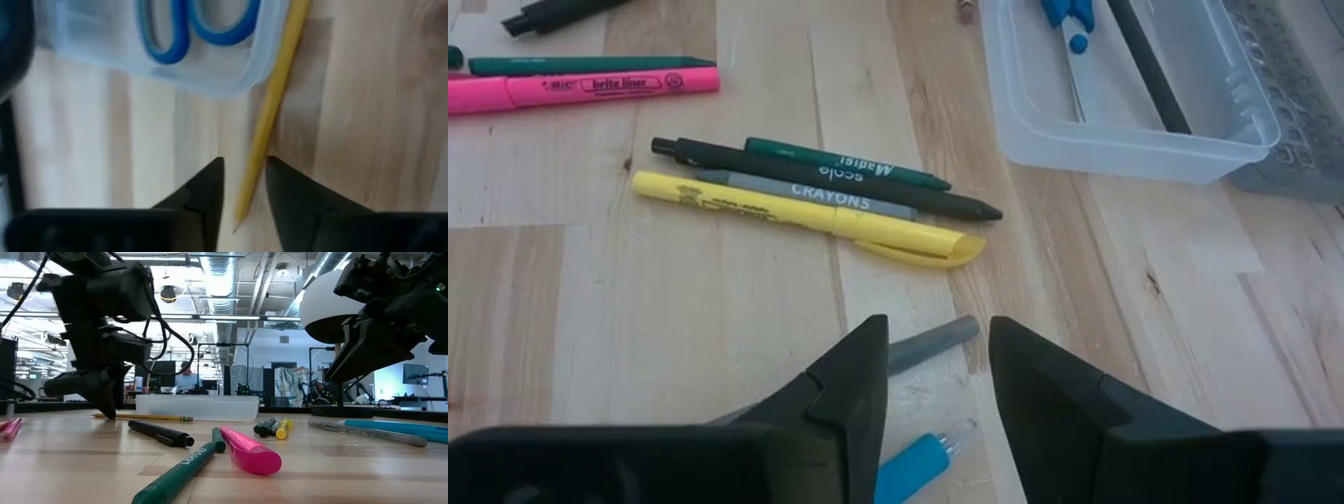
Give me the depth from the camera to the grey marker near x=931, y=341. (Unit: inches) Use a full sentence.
The grey marker near x=931, y=341 sits 6.8 inches from the camera.
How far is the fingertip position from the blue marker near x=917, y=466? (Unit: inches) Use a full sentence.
The blue marker near x=917, y=466 lies roughly 2.5 inches from the fingertips.
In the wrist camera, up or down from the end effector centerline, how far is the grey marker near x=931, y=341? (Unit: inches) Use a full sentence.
The up/down move of the end effector in its own frame that lines it up with the grey marker near x=931, y=341 is 1.4 inches down.
